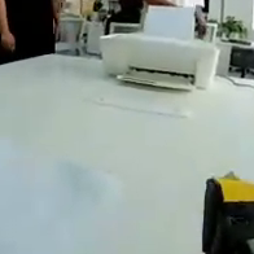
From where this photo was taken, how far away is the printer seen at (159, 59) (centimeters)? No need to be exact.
94 cm

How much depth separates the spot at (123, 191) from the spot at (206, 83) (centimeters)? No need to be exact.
55 cm

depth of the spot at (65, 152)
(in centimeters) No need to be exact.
45 cm

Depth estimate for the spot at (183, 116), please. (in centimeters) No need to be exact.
67 cm

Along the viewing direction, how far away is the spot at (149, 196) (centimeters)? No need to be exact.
36 cm

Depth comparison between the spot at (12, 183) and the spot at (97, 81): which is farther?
The spot at (97, 81)

